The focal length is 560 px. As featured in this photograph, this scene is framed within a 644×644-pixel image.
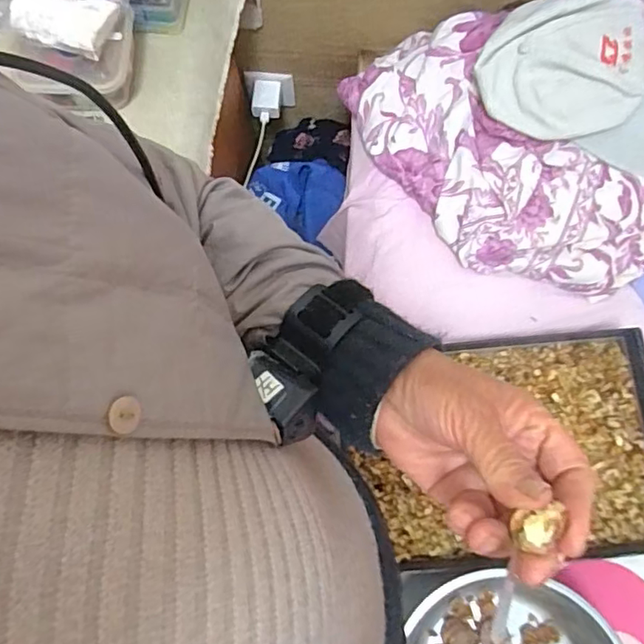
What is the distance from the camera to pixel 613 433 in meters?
0.655

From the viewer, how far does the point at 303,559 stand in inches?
10.09

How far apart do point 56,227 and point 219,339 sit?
3.29 inches

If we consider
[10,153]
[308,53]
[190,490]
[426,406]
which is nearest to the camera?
[10,153]

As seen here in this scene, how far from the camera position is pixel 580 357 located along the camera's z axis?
2.245 feet

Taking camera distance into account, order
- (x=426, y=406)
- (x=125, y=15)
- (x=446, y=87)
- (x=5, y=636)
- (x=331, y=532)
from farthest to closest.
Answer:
(x=446, y=87)
(x=125, y=15)
(x=331, y=532)
(x=426, y=406)
(x=5, y=636)

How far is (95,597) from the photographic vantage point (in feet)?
0.573

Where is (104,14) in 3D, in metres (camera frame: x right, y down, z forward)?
(-0.234, -0.332, 0.596)

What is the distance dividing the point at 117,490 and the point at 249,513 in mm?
66

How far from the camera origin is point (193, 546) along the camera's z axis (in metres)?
0.203

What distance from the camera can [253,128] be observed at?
0.971 metres

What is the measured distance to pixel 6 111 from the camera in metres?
0.183

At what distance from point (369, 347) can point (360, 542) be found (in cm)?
14.4

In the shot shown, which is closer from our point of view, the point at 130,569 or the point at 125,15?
the point at 130,569

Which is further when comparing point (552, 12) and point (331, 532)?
point (552, 12)

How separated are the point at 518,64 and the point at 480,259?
0.236 meters

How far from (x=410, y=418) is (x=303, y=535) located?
77 mm

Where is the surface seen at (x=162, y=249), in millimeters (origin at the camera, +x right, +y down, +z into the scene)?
(-64, -29, 223)

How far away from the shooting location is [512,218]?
2.219ft

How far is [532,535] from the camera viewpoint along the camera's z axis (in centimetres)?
23.6

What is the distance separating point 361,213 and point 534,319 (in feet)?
0.897

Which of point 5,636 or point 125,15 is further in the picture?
point 125,15

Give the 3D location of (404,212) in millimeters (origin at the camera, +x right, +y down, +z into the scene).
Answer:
(112, -148, 746)
